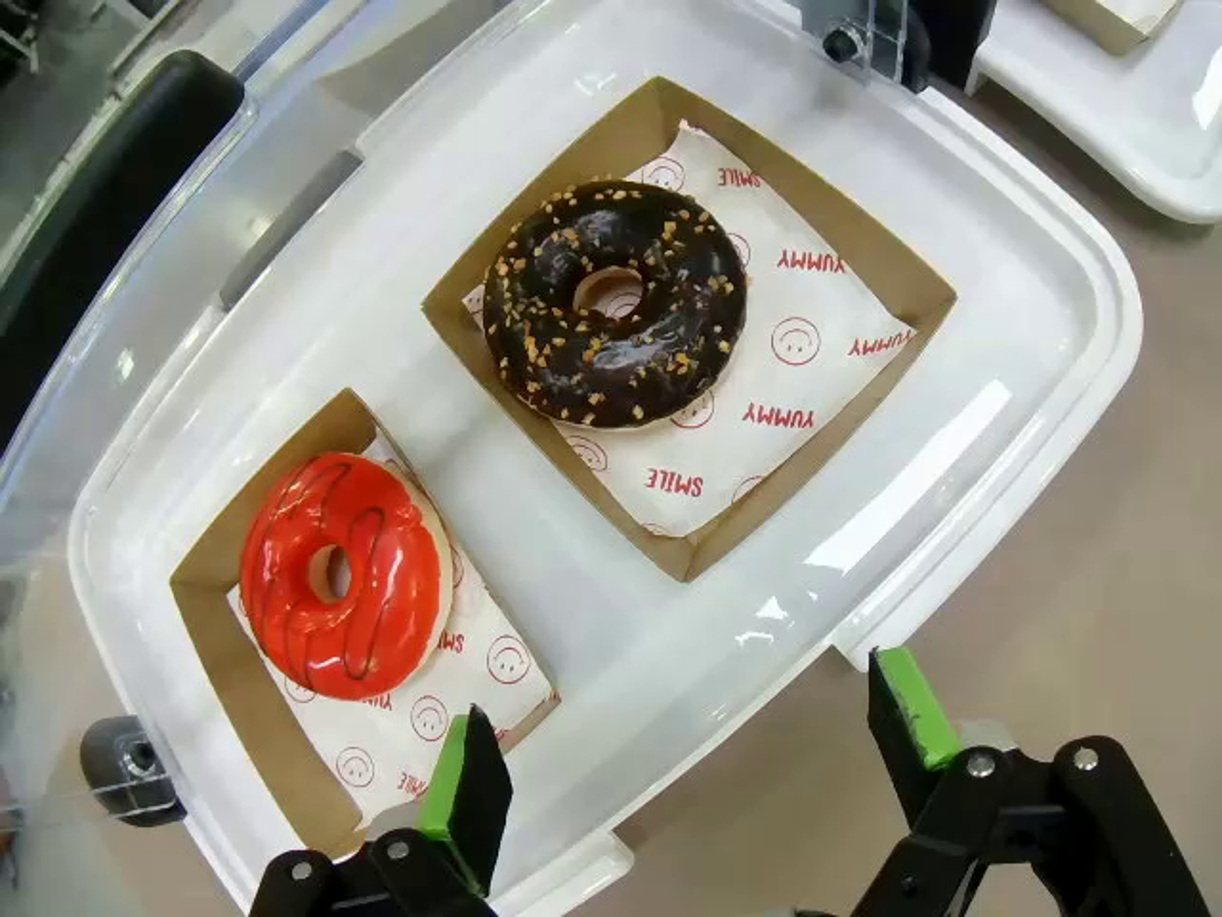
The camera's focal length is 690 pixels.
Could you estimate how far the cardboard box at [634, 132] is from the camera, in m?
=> approximately 0.244m
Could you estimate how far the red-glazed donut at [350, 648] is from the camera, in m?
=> approximately 0.232m
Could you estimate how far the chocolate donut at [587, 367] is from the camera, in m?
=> approximately 0.219m
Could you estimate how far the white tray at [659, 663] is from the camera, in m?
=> approximately 0.237m
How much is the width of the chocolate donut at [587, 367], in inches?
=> approximately 3.4in
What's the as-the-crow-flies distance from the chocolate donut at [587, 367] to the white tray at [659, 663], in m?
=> approximately 0.106m
